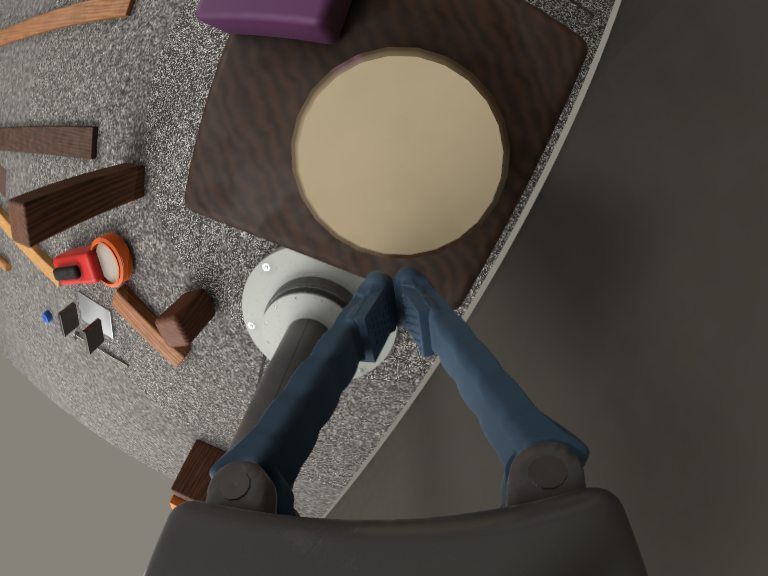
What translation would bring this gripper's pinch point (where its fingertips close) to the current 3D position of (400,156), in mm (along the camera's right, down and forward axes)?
(0, -59, -46)

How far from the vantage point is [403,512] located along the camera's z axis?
89.6 cm

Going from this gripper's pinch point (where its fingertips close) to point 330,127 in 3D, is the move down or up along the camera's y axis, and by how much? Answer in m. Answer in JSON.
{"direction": "up", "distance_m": 0.072}

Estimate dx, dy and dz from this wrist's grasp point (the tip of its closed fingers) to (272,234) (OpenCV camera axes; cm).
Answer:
(-9.4, -4.6, 6.7)

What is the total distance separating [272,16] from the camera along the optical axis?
0.131 meters

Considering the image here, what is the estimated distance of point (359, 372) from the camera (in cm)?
113.8

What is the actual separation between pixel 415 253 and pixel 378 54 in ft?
0.307

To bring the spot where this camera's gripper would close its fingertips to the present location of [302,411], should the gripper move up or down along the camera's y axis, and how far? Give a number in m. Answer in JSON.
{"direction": "down", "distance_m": 0.036}

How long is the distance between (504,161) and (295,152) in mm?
96

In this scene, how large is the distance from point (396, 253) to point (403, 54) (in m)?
0.091

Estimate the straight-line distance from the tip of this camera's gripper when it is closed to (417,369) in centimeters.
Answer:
106.3

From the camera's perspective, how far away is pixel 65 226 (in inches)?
22.74

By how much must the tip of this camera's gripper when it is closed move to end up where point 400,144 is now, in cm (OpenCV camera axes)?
(0.0, -6.4, -4.8)

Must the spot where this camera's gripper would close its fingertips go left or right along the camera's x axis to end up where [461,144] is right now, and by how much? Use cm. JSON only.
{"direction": "right", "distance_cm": 2.6}

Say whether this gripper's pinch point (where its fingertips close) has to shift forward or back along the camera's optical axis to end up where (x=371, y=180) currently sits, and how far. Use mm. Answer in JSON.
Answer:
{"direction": "back", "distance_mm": 41}

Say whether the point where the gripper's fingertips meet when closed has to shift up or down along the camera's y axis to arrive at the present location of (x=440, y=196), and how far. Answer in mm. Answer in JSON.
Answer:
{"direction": "up", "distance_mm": 44}

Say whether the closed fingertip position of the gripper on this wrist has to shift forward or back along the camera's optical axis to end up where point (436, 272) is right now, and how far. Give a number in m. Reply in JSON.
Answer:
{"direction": "forward", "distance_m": 0.075}

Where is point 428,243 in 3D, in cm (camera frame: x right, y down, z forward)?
(2.0, -2.0, 14.8)

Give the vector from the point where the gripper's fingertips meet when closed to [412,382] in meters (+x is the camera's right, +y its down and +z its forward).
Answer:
(0.103, 0.361, 1.044)

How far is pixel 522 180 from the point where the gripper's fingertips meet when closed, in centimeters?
13.2
